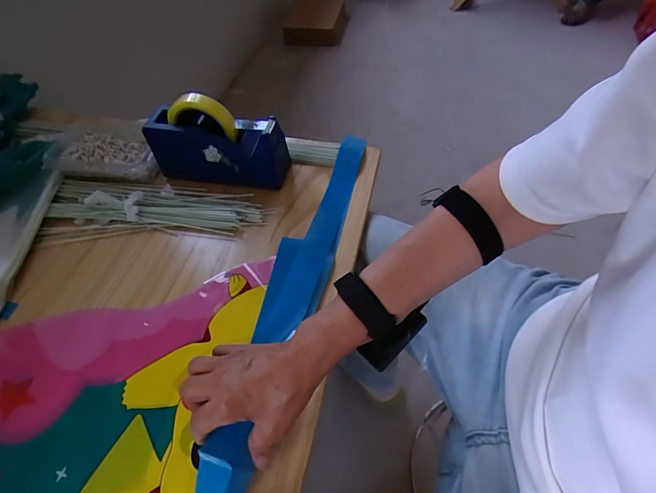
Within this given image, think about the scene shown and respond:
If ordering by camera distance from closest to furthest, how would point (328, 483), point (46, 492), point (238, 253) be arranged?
point (46, 492)
point (238, 253)
point (328, 483)

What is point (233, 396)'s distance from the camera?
1.050 ft

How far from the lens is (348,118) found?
1.438 metres

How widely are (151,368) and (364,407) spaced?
1.901ft

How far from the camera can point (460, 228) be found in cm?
30.1

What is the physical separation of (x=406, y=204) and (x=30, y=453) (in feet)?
3.793

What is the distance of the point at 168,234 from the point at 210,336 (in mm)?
181

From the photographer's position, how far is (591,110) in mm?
223

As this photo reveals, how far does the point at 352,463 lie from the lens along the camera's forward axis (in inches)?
32.29

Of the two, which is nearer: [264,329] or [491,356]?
[491,356]

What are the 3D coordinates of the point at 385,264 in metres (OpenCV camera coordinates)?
(0.050, 0.015, 0.323)

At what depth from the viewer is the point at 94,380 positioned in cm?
42.6

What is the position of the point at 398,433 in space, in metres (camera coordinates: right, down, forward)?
(0.163, 0.433, 0.853)

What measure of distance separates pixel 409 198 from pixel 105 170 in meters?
0.990

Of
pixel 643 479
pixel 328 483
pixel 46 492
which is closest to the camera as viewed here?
pixel 643 479

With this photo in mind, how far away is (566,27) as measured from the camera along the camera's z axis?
166.8 centimetres

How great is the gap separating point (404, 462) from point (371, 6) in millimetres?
2023

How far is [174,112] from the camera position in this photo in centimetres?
52.7

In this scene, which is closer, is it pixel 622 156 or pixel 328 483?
pixel 622 156

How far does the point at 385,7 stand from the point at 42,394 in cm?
209.2

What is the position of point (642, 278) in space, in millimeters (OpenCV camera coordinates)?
(191, 20, 224)

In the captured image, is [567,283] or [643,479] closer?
[643,479]

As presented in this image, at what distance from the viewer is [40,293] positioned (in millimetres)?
508
